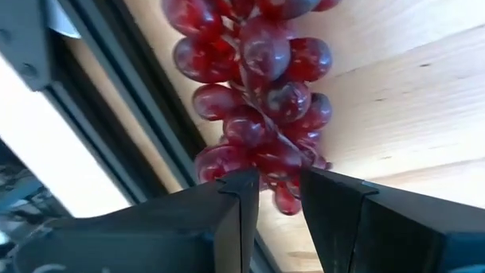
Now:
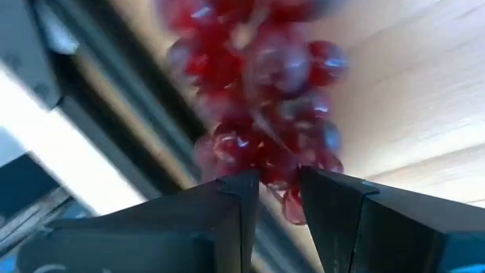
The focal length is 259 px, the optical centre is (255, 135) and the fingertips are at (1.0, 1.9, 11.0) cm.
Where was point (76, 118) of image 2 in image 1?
[64, 105]
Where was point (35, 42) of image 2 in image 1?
[36, 22]
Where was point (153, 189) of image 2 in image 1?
[140, 188]
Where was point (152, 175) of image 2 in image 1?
[139, 175]
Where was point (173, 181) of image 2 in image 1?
[161, 183]
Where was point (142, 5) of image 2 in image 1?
[152, 5]
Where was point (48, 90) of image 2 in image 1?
[39, 72]
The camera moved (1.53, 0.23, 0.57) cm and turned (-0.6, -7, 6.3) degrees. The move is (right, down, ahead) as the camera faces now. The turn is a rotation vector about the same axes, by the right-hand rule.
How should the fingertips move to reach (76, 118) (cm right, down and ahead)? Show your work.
Same point in image 1: (64, 105)
Lens distortion: small
With the camera's turn undone = (64, 105) rotated by (0.6, 7, -6.3) degrees = (107, 123)
Shift in x = 107 - 76 = 31 px
Pixels from centre = 107 - 255 = -148 px
Depth = (focal length * move right - pixels from centre * move ahead) / shift = (259 * 1.53 - (-148) * 0.57) / 31 = (396.27 - (-84.36)) / 31 = 480.63 / 31 = 15.5 cm
Right of the camera: about -10.9 cm
Down from the camera: about -1.0 cm
Offset = (right, down, depth) - fingertips = (-10.9, -1.0, 15.5) - (1.0, 1.9, 11.0) = (-11.9, -2.9, 4.5) cm
Would the fingertips close on that exact spot? no
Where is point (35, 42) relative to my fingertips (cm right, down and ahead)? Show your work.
Same point in image 1: (36, 22)
Lens distortion: small
With the camera's turn undone = (36, 22) rotated by (0.6, 7, -6.3) degrees = (75, 50)
Shift in x = 75 - 35 = 40 px
Pixels from centre = 75 - 255 = -180 px
Depth = (focal length * move right - pixels from centre * move ahead) / shift = (259 * 1.53 - (-180) * 0.57) / 40 = (396.27 - (-102.6)) / 40 = 498.87 / 40 = 12.5 cm
Right of the camera: about -10.8 cm
Down from the camera: about -4.6 cm
Offset = (right, down, depth) - fingertips = (-10.8, -4.6, 12.5) - (1.0, 1.9, 11.0) = (-11.8, -6.5, 1.5) cm
Would the fingertips close on that exact spot? no
